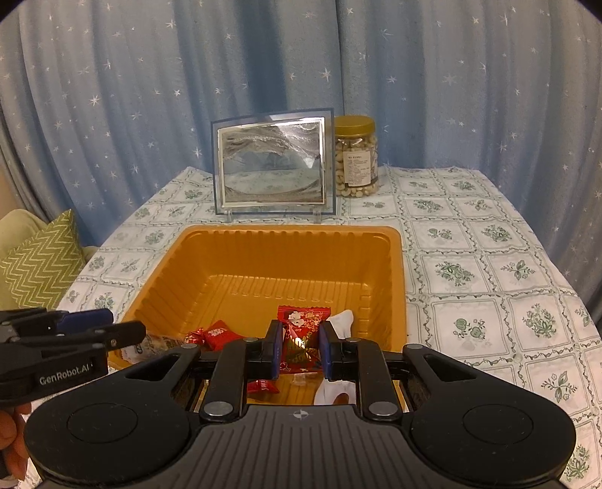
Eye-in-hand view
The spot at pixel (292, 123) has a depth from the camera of 410 millimeters.
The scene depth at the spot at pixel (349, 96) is 536 millimeters.
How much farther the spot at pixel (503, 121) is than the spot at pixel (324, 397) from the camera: 317 millimeters.
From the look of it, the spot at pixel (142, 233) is 499 millimeters from the camera.
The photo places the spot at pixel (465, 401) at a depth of 53 millimeters.
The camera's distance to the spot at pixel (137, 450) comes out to 38 millimeters.
